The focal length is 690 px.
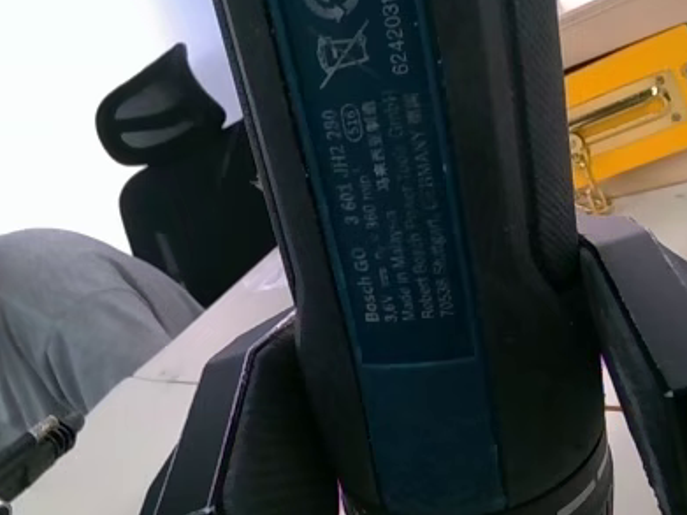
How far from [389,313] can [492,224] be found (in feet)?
0.044

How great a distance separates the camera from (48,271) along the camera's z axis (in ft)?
3.139

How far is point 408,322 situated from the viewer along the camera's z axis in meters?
0.068

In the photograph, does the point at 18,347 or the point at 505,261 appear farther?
the point at 18,347

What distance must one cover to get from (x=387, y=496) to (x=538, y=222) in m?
0.035

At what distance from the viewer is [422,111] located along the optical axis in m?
0.061

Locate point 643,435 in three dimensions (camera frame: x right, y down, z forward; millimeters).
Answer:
(26, 16, 59)

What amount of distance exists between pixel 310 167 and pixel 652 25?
13.67 inches

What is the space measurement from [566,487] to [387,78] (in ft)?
0.163

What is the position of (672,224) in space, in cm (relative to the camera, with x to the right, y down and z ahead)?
(18.0, -1.8, 36.7)

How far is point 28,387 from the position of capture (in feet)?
3.236

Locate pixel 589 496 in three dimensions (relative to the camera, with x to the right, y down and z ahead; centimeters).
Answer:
(2.9, 2.8, 7.9)

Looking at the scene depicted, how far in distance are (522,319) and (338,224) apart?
0.021 metres

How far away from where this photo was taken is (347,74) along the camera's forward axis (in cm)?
6.2

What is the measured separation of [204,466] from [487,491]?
0.031 m

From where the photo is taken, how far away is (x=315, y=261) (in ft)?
0.226

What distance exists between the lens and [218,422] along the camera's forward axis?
0.224ft

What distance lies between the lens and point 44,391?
0.986 metres

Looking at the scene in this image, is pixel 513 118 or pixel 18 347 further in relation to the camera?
pixel 18 347

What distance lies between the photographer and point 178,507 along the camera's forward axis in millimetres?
61
